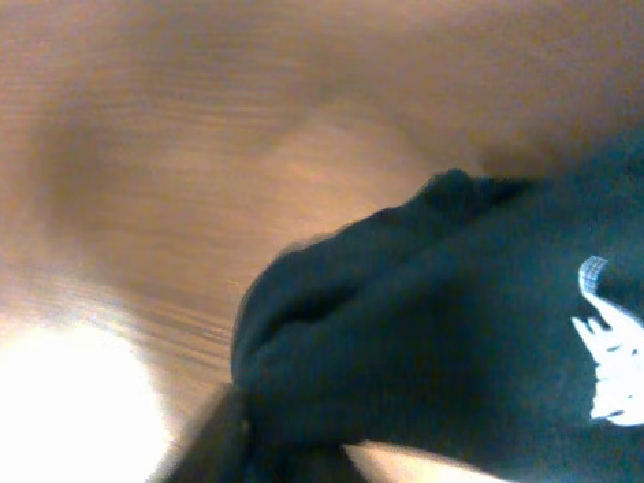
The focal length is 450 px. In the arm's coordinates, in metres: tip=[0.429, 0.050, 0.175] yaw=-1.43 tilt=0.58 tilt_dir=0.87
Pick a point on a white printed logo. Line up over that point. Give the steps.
White printed logo: pixel (631, 402)
Going straight down, the gripper lands at: (381, 311)
Gap right in the picture ≈ 0.114 m
Gap up in the picture ≈ -0.041 m
Picture right, in the arm's axes = (cos(yaw), sin(yaw)) = (cos(-1.43), sin(-1.43)) = (0.140, -0.990)
Picture up, in the arm's axes = (-sin(yaw), cos(yaw)) = (0.990, 0.140)
Move = gap right × picture right + gap up × picture up = 0.114 × (0.140, -0.990) + (-0.041) × (0.990, 0.140) = (-0.025, -0.119) m
New position = tip + move = (0.429, 0.050) + (-0.025, -0.119) = (0.404, -0.069) m
Length of the move = √((-0.025)² + (-0.119)²) = 0.122 m
Lined up before the move (within 0.02 m)? 0.122 ≥ 0.02, so no
